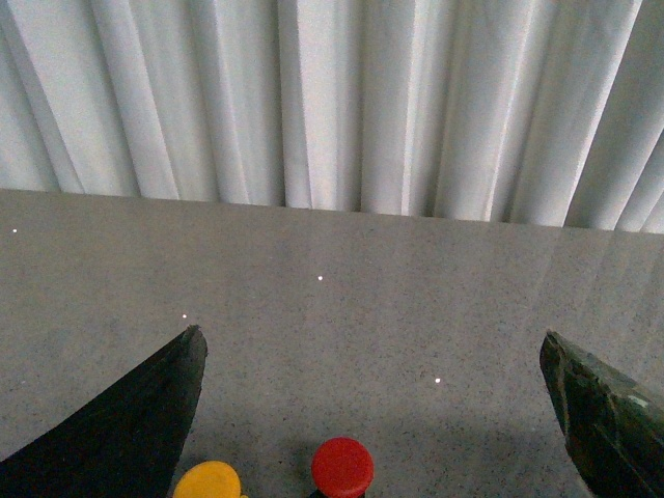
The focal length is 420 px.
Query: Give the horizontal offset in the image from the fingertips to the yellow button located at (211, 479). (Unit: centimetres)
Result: 7.8 cm left
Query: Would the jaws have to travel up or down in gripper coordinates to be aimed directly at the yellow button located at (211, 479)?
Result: down
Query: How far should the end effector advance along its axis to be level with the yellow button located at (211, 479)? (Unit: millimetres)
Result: 63 mm
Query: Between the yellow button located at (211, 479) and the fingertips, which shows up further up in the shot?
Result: the fingertips
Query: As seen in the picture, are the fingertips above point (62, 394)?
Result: yes
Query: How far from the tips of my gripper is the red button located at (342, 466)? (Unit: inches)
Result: 6.9 in
